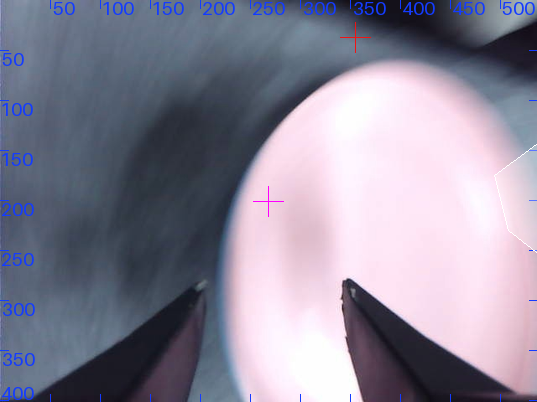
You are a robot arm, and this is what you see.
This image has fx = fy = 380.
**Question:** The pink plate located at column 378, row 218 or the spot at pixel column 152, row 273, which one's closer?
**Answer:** The spot at pixel column 152, row 273

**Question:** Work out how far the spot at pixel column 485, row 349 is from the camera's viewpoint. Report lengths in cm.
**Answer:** 22.9 cm

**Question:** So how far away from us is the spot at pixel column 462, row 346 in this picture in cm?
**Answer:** 22.2 cm

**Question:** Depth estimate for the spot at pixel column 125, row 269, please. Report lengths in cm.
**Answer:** 15.7 cm

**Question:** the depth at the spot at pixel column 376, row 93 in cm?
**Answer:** 22.3 cm

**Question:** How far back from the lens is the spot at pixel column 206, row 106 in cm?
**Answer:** 18.0 cm

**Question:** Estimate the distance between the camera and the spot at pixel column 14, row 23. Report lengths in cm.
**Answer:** 15.0 cm

